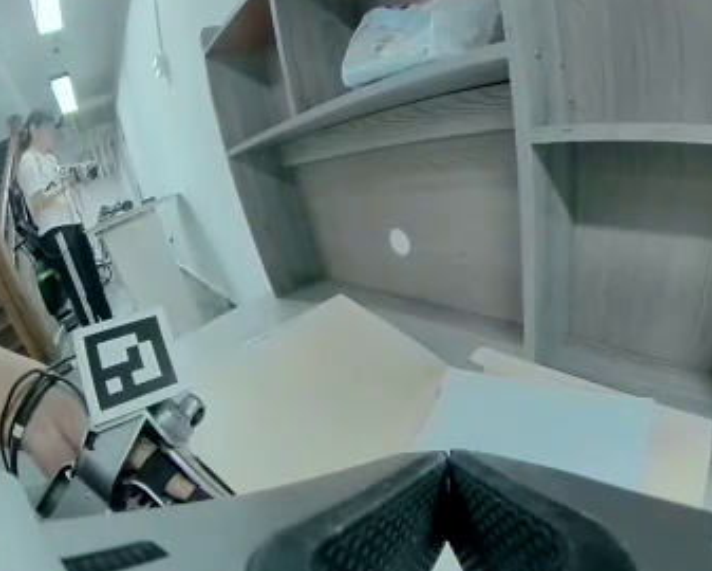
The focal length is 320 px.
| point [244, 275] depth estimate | 152.0 cm |
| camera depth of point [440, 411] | 30.5 cm |
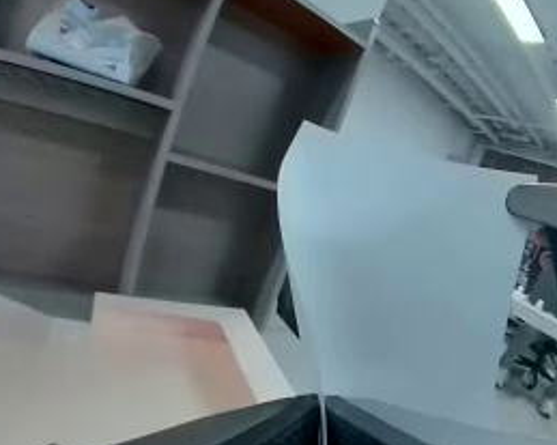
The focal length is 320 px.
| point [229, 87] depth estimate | 56.1 cm |
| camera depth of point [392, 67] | 357.0 cm |
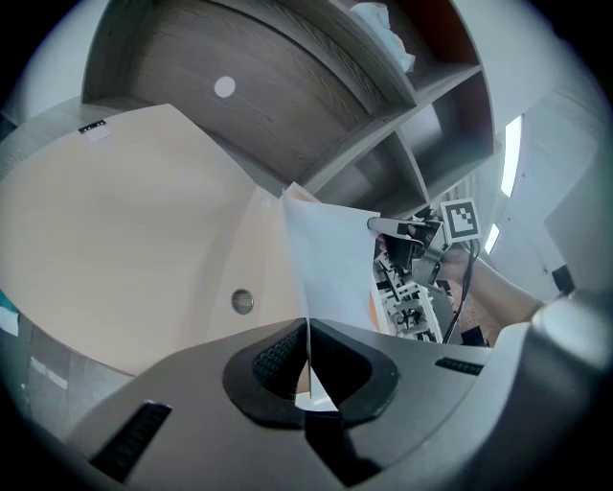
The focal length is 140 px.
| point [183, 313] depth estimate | 9.9 cm |
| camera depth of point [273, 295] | 18.3 cm |
